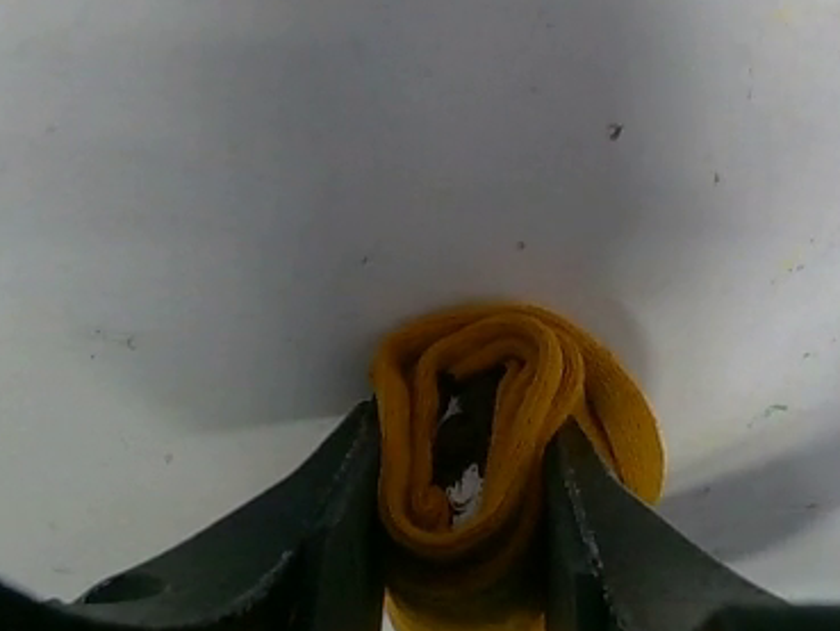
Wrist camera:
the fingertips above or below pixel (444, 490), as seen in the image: Above.
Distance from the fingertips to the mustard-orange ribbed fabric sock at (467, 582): 0.028 m.
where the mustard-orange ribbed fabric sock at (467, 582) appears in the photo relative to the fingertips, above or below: Below.
